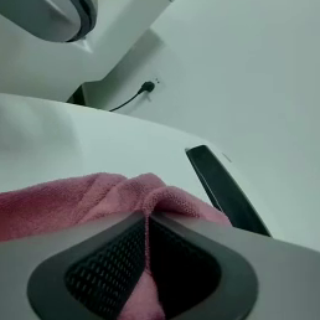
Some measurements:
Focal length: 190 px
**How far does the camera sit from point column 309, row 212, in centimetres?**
33.9 centimetres

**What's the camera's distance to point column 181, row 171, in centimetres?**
22.0 centimetres

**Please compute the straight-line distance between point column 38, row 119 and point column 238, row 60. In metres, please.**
0.522 metres

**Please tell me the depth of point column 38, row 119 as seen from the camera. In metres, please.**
0.129 metres

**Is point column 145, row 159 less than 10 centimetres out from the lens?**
No

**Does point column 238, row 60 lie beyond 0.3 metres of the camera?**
Yes

